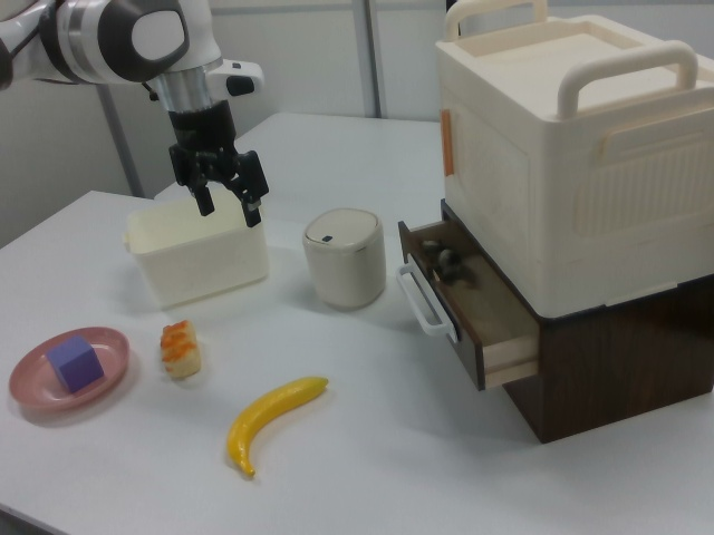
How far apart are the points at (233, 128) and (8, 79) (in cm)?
25.9
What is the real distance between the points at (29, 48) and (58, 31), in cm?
4.6
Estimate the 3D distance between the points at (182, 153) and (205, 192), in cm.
6.3
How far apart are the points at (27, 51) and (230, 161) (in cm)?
25.2
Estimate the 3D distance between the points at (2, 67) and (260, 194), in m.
0.315
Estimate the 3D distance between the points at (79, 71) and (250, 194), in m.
0.240
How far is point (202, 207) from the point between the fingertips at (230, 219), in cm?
4.6
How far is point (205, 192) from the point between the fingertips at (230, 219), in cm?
5.4
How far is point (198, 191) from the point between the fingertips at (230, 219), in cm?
5.9
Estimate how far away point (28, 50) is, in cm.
72.5
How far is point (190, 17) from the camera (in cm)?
76.0
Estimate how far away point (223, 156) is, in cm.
85.3
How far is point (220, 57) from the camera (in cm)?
81.5
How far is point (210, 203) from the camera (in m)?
0.954
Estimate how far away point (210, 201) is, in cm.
95.3
